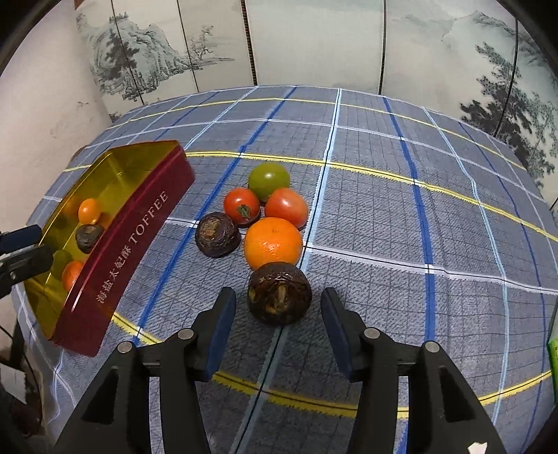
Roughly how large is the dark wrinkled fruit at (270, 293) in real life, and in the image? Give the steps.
True size ~ 3.6 cm
Edges: (247, 293), (311, 293)
Apparent size = 311 - 247 = 64 px
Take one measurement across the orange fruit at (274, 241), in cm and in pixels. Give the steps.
True size ~ 3.8 cm
Edges: (244, 246), (301, 238)
Apparent size = sqrt((301 - 244)**2 + (246 - 238)**2) = 58 px
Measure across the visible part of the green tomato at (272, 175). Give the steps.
True size ~ 3.4 cm
Edges: (251, 190), (285, 168)
Apparent size = sqrt((285 - 251)**2 + (190 - 168)**2) = 40 px
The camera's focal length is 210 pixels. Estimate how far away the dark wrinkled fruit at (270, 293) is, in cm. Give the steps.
Distance from the camera = focal length * true size / apparent size = 210 * 3.6 / 64 = 11.8 cm
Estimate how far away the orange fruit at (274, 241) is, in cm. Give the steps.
Distance from the camera = focal length * true size / apparent size = 210 * 3.8 / 58 = 13.8 cm
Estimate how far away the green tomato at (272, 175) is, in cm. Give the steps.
Distance from the camera = focal length * true size / apparent size = 210 * 3.4 / 40 = 17.9 cm
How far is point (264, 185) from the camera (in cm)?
17.2
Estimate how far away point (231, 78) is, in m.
0.76
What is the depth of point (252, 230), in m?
0.14
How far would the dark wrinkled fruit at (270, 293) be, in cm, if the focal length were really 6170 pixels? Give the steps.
Distance from the camera = focal length * true size / apparent size = 6170 * 3.6 / 64 = 347.1 cm
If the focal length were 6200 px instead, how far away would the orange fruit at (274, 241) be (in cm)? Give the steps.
Distance from the camera = focal length * true size / apparent size = 6200 * 3.8 / 58 = 406.2 cm
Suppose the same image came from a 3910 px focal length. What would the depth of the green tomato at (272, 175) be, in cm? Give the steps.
Distance from the camera = focal length * true size / apparent size = 3910 * 3.4 / 40 = 332.4 cm
